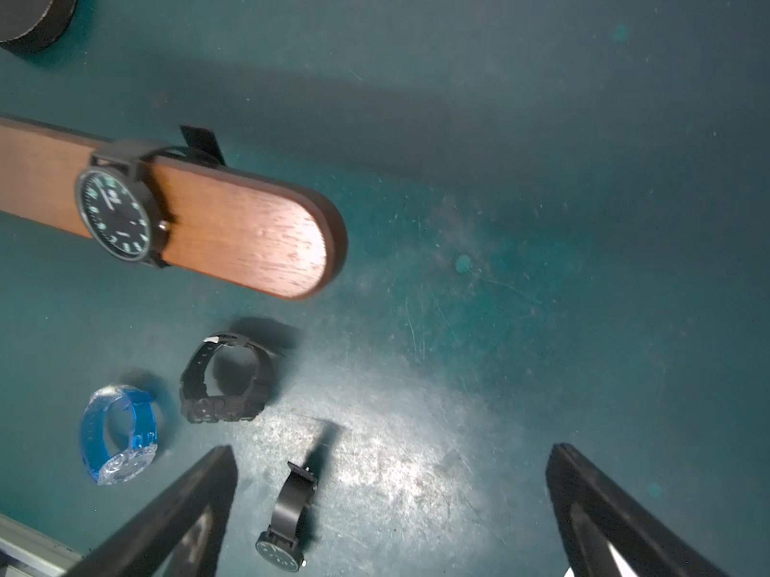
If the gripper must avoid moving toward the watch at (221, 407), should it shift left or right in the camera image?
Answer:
right
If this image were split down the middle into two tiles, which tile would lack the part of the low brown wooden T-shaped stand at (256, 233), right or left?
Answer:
right
